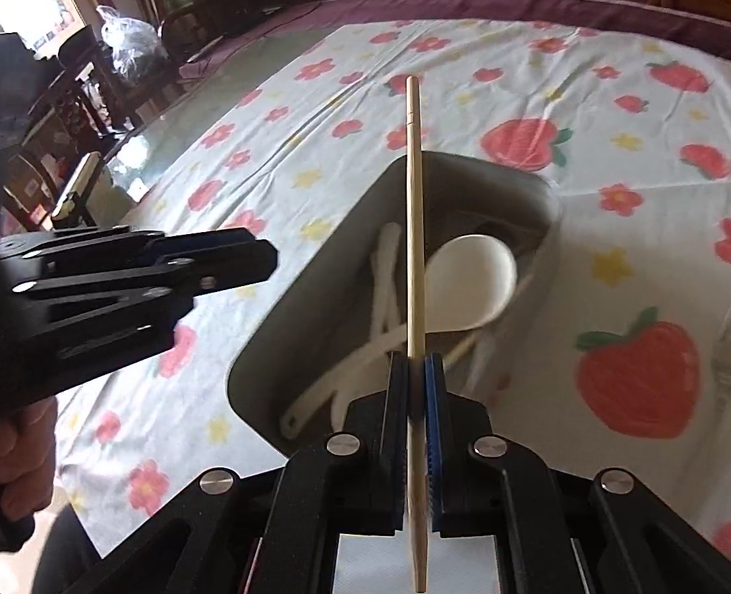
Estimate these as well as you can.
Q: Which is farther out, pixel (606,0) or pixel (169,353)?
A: pixel (606,0)
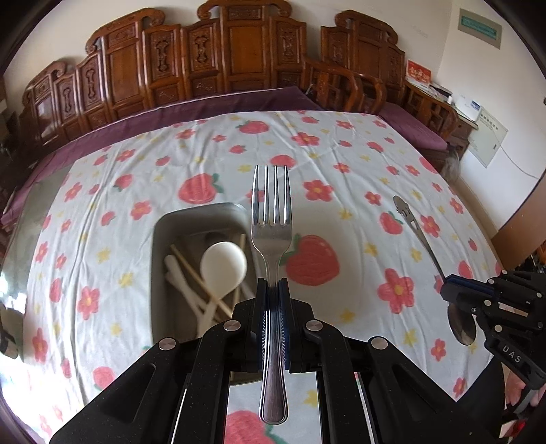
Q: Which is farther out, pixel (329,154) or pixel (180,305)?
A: pixel (329,154)
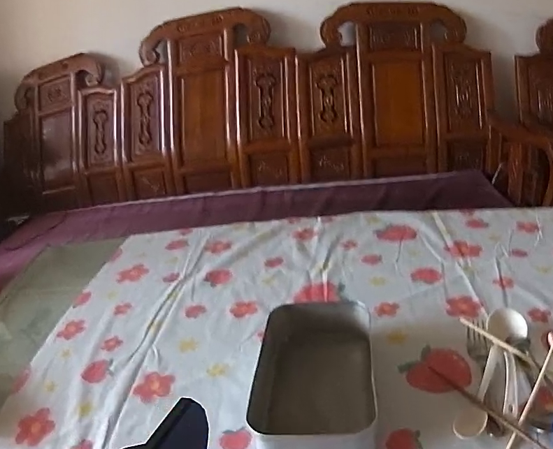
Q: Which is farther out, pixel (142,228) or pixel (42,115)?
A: pixel (42,115)
